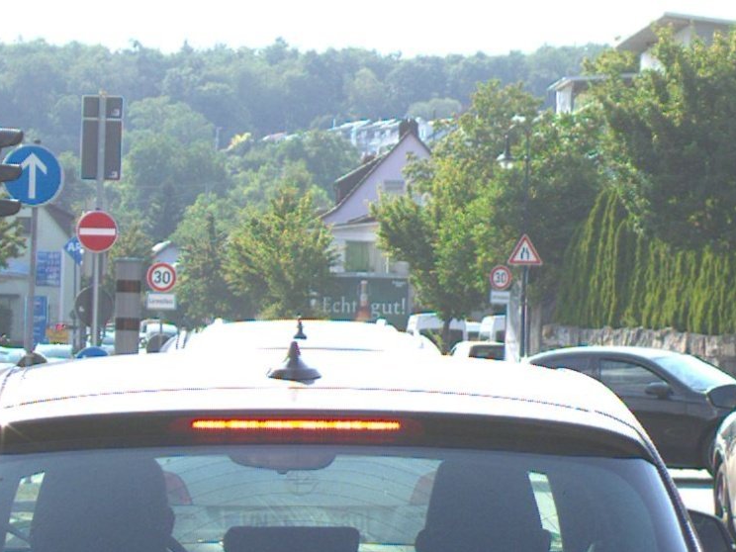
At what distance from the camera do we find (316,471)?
520cm

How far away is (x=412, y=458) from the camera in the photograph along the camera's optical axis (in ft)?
17.4

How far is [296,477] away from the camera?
515 centimetres

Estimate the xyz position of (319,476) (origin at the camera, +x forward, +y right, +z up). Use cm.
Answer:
(510, -7, -30)

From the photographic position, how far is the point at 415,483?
17.2 feet

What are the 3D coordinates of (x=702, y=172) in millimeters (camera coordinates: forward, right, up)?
(61686, 6067, 1867)

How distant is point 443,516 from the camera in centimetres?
514

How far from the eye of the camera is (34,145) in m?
32.8

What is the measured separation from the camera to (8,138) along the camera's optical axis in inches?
1136

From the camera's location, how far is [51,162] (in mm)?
32793

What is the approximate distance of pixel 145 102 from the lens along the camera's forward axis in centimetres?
5025
